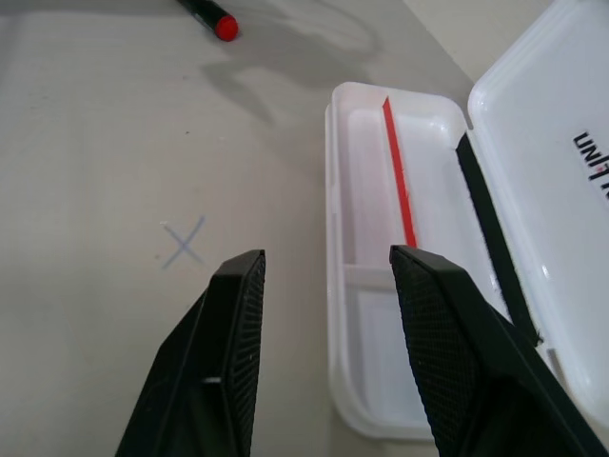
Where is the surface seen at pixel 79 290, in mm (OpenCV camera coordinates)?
(-93, 26, 157)

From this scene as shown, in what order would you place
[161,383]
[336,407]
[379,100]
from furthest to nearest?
[379,100] > [336,407] > [161,383]

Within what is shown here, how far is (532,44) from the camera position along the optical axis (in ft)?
0.700

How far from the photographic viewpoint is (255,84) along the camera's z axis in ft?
0.837

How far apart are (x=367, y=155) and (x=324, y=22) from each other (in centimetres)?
15.1

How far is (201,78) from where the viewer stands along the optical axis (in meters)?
0.250

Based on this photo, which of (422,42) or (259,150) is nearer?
(259,150)

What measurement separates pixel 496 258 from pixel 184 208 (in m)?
0.166

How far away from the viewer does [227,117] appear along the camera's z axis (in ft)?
0.768

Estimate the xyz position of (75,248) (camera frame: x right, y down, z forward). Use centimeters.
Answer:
(-10.1, 0.9, 16.9)

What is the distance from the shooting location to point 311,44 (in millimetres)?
292

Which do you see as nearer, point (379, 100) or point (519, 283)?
point (519, 283)

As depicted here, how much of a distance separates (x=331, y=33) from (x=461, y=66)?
112mm

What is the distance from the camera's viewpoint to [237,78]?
0.838 ft

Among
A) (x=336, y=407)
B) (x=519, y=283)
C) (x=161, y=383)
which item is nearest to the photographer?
(x=161, y=383)

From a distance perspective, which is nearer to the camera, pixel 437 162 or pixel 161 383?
pixel 161 383

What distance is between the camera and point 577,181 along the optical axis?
0.558 feet

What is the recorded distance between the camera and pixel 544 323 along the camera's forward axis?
0.168 meters

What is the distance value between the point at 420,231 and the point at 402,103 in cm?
10.0

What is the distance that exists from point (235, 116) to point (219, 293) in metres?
0.184

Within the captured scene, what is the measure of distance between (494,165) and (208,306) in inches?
7.92

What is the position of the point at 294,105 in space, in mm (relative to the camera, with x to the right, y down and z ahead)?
(-3, -81, 248)

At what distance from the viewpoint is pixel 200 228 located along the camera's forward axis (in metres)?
0.185
